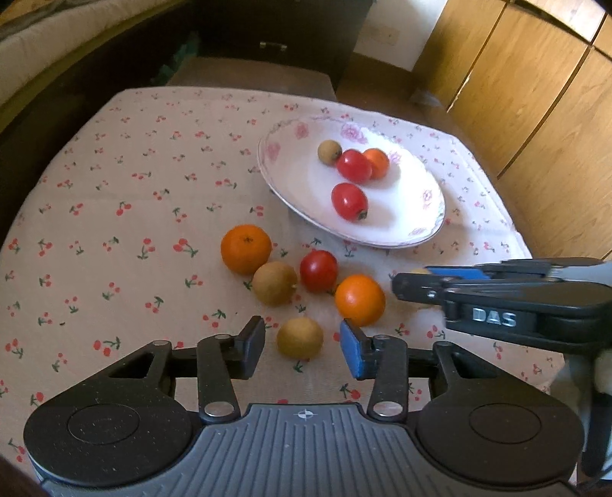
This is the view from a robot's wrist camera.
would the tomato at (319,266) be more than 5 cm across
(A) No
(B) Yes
A
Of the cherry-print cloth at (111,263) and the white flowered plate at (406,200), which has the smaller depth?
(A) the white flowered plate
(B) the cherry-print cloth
B
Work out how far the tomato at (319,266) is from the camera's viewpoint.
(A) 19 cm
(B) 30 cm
A
